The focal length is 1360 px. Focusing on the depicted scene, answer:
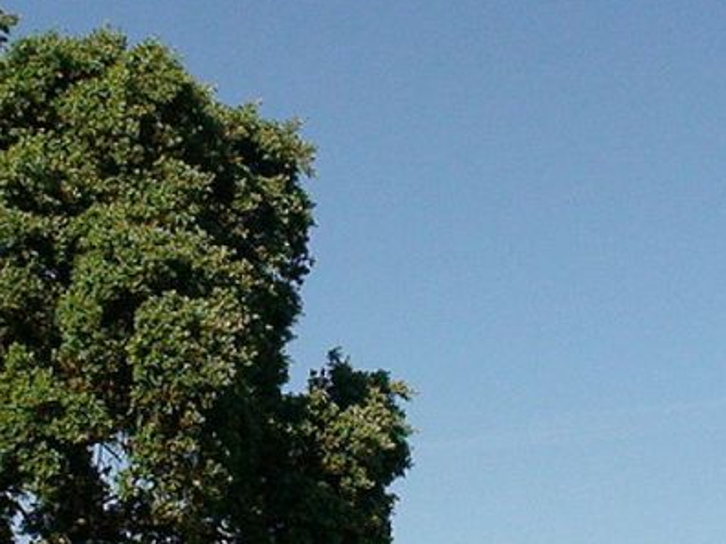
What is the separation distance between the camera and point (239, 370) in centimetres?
2084

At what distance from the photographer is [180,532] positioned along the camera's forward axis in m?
21.4

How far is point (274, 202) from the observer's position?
82.2 ft

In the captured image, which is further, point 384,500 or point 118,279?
point 384,500

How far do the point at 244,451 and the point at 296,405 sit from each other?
249 centimetres

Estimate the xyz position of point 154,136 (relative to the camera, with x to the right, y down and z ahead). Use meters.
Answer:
(-3.44, -2.22, 22.68)

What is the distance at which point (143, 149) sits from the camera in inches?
877

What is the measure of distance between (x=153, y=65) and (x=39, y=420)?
6716mm

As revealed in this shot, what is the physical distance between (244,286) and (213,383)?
9.53 ft

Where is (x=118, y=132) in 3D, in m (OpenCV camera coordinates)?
(-3.95, -2.22, 22.08)

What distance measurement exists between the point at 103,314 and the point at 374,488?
22.9ft

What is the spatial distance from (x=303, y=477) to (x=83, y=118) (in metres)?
7.11

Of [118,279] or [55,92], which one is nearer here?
[118,279]

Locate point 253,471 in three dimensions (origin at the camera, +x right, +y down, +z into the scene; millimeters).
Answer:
(-1870, 3420, 23033)

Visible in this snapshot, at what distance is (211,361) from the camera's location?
1888 centimetres

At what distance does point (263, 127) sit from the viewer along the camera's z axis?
25.9 metres

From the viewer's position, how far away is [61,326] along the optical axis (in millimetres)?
19490

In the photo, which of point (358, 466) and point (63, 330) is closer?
point (63, 330)

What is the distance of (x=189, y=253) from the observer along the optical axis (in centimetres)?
1996

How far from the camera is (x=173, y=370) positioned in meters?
18.9

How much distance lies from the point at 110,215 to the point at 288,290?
18.2ft
